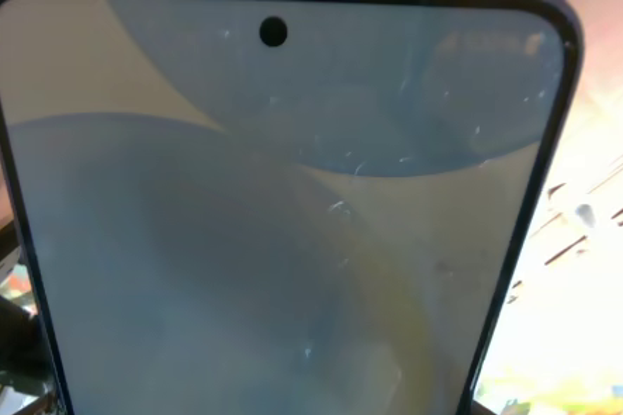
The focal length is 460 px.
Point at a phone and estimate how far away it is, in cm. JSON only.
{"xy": [277, 155], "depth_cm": 6.2}
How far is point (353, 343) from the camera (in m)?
0.075
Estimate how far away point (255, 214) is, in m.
0.066
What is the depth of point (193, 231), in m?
0.067
